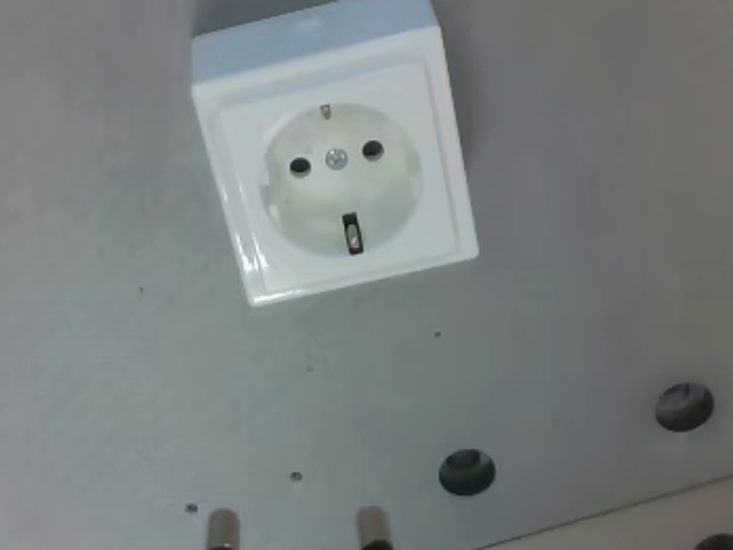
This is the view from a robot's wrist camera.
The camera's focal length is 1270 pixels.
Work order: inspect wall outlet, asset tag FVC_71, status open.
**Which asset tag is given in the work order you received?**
FVC_71

**Hey, which is nearer the camera, the spot at x=265, y=202 or the spot at x=593, y=443?**
spot at x=265, y=202

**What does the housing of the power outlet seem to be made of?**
It seems to be made of glossy white plastic.

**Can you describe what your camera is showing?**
A white square power outlet is mounted on a grey surface with several round holes, and the tips of two metallic prongs show at the bottom edge.

**Work out how far the white socket seen at x=332, y=150 is from the camera's viewpoint. In centimeters, please.**
32.5

**From the camera, how far is the spot at x=194, y=129 (centimeters)?**
35.5

**How far away from the viewer does the spot at x=34, y=387 sit (centimeters)?**
38.4

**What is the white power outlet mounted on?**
A flat grey panel

